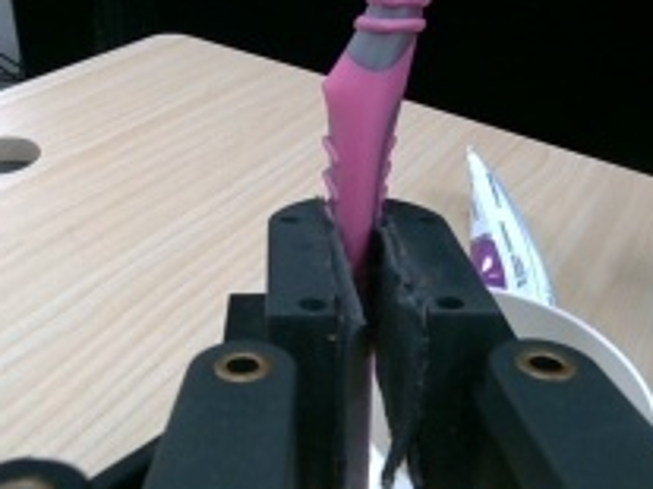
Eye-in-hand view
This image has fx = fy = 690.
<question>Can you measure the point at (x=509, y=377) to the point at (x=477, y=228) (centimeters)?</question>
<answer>Around 29.6 cm</answer>
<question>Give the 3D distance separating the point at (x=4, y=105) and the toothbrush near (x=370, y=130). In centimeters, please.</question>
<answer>Around 45.9 cm</answer>
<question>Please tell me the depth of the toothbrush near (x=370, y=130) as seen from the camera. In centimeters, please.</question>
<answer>Around 9.6 cm</answer>
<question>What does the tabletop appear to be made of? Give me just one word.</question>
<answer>Wood</answer>
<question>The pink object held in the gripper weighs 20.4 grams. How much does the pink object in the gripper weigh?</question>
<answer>20.4 grams</answer>
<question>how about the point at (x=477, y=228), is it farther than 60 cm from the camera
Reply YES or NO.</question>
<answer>NO</answer>
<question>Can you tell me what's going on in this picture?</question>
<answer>A black robotic gripper holds a pink and grey toothbrush-like handle above a light wooden table, with a white round container and a white and purple tube nearby.</answer>
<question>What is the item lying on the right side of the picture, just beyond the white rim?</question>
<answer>It looks like a white tube with purple markings.</answer>
